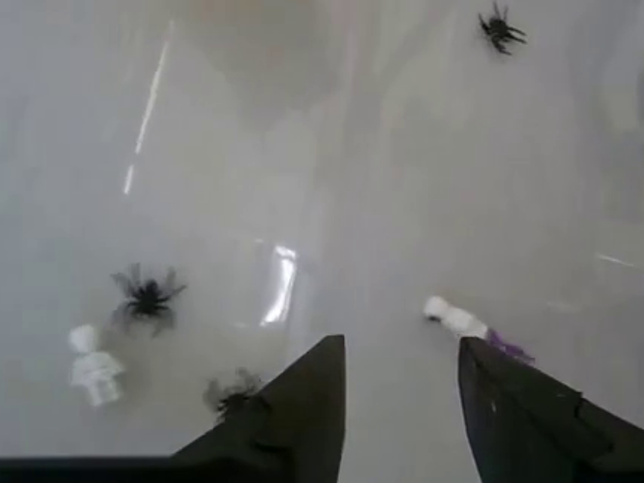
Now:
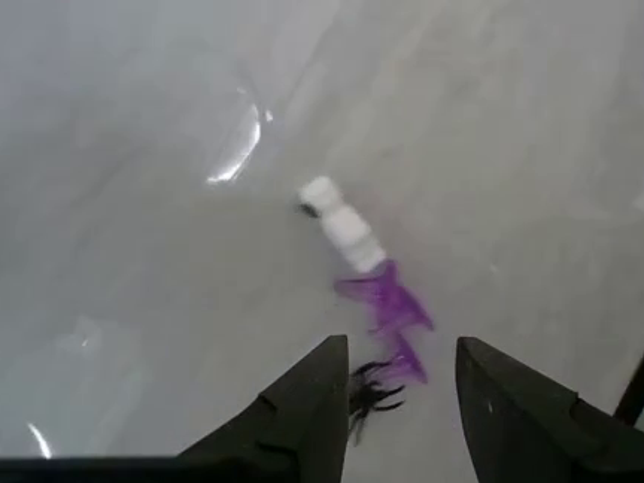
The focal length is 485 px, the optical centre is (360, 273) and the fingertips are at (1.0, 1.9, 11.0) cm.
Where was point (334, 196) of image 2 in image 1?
[445, 305]
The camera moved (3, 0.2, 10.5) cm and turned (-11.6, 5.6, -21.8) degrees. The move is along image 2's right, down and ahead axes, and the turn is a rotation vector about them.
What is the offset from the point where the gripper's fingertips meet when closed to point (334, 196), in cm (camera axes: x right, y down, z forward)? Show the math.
Same point in image 1: (445, 305)
Lens distortion: small
Without the rotation = (445, 305) rotated by (11.6, -5.6, 21.8) degrees = (399, 229)
Parallax in x = 399 - 334 = 65 px
Pixels from centre = 399 - 360 = 39 px
Depth = (focal length · move right - pixels from centre · move ahead) / parallax = (485 · 3 - 39 · 10.5) / 65 = (1455 - 409.5) / 65 = 1045.5 / 65 = 16.1 cm
Right of the camera = (x - centre x) · depth / focal length = (334 - 360) · 16.1 / 485 = -0.9 cm
Down from the camera = (y - centre y) · depth / focal length = (196 - 273) · 16.1 / 485 = -2.6 cm
From the fingertips = (right, down, depth) - fingertips = (-0.9, -2.6, 16.1) - (1.0, 1.9, 11.0) = (-1.9, -4.5, 5.1) cm
Between the fingers? no
